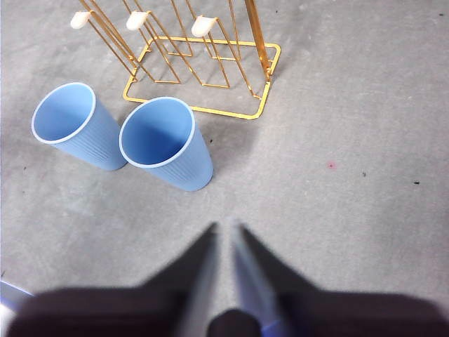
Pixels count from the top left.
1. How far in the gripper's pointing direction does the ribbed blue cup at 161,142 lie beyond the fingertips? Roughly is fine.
0.27 metres
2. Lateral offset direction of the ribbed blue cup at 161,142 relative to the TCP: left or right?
left
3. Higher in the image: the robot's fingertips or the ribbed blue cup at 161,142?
the ribbed blue cup at 161,142
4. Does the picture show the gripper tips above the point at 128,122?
no
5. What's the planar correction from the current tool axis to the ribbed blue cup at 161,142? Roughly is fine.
left by 0.09 metres, down by 0.04 metres
